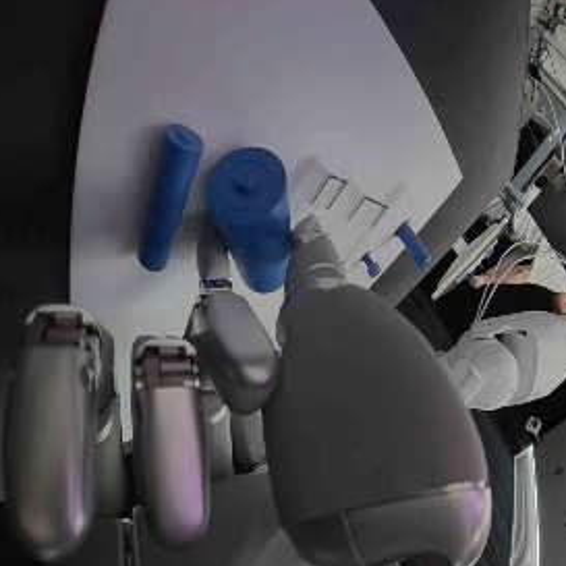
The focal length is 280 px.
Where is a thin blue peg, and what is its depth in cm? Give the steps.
Location: (166, 193)
Opposite edges: (152, 271), (186, 127)
Size in pixels = sqrt((186 - 152)^2 + (271 - 127)^2) = 148 px
Physical size: about 5.1 cm
Distance from the camera = focal length * physical size / size in pixels = 280 * 5.1 / 148 = 9.6 cm
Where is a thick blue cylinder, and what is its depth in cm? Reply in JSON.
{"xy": [251, 212], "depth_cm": 10.4}
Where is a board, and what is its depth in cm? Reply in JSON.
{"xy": [262, 19], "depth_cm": 7.8}
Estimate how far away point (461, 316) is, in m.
2.25
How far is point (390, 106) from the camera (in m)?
0.15
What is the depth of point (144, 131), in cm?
8.5
